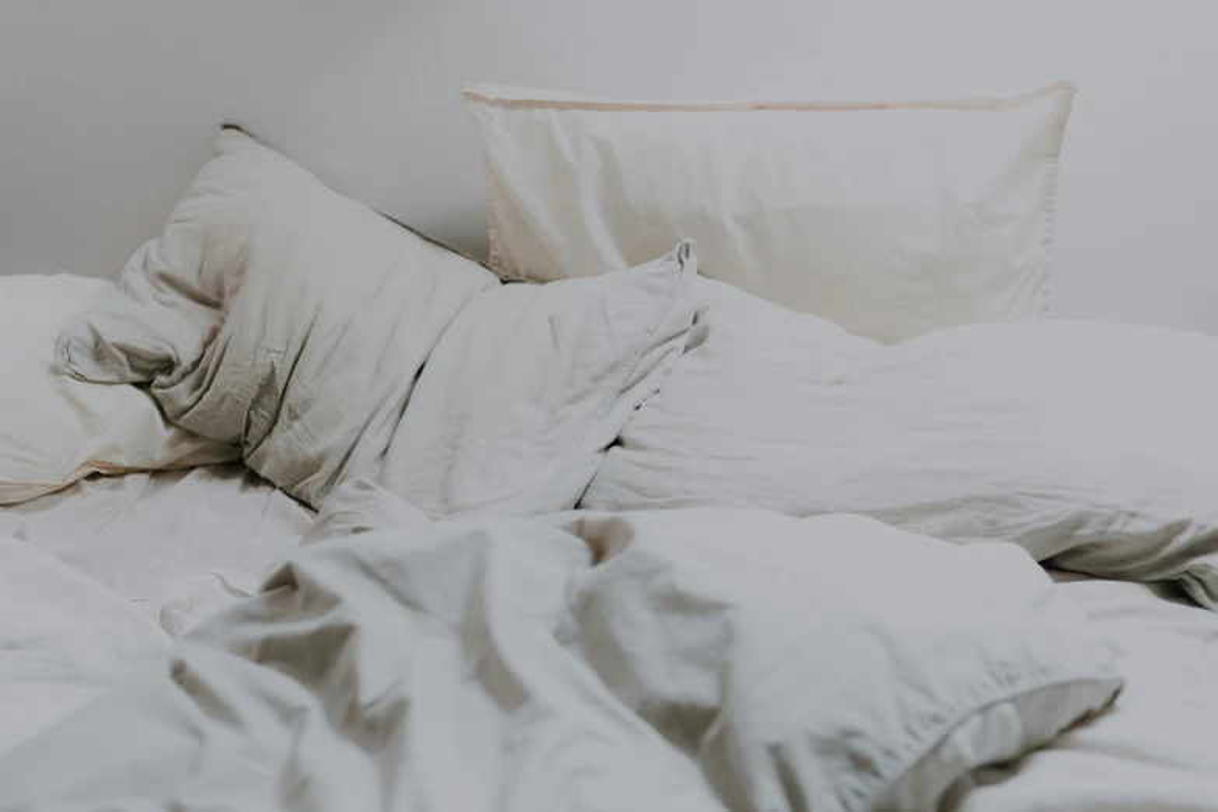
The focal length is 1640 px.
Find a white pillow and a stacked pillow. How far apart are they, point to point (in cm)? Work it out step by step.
White pillow: pixel (786, 201), depth ≈ 183.4 cm
Stacked pillow: pixel (374, 347), depth ≈ 178.5 cm
Difference in the image plane ≈ 48.4 cm
Depth difference = 183.4 − 178.5 = 4.9 cm
Total distance = √(difference in the image plane² + depth difference²) = √(48.4² + 4.9²) = 48.6 cm
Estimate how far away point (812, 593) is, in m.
1.256
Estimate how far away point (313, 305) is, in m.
1.809
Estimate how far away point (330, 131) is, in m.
2.173
